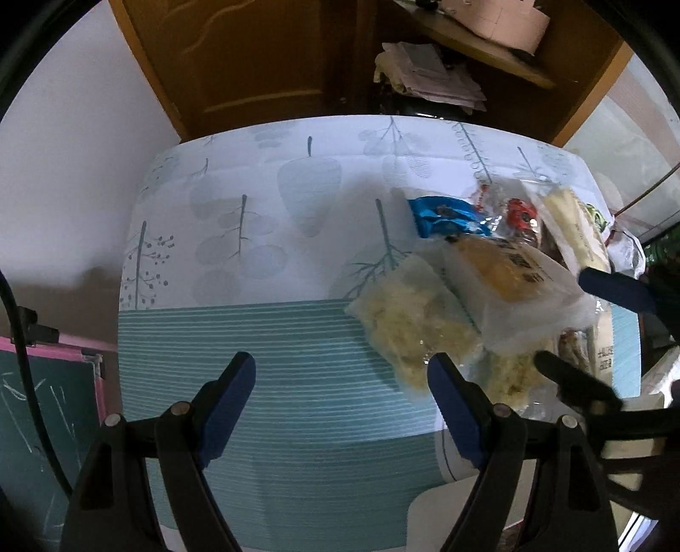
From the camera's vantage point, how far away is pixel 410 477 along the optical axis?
0.16m

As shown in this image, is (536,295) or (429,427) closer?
(536,295)

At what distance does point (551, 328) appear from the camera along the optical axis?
0.361 feet

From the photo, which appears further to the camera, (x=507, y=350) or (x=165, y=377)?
(x=165, y=377)

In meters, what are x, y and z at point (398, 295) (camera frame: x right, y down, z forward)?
(0.038, 0.004, 0.162)

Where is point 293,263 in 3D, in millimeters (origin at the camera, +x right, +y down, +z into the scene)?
(-35, -20, 202)

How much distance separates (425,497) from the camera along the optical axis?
151 mm

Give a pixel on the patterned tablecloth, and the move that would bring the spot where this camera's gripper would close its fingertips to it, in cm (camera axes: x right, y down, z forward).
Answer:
(272, 237), offset (-5.3, -7.6, 7.7)

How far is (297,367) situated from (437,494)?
15.9 centimetres

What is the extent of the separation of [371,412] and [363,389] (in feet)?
0.06

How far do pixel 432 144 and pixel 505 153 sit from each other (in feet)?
0.34

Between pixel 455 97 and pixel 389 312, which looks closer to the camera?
pixel 389 312

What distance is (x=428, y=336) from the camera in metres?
0.15

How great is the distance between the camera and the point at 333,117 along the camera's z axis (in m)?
0.25

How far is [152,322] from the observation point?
18.8cm

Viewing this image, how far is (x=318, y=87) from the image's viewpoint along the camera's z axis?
34.24 inches

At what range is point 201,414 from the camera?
6.7 centimetres

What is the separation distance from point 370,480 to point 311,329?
0.13 metres
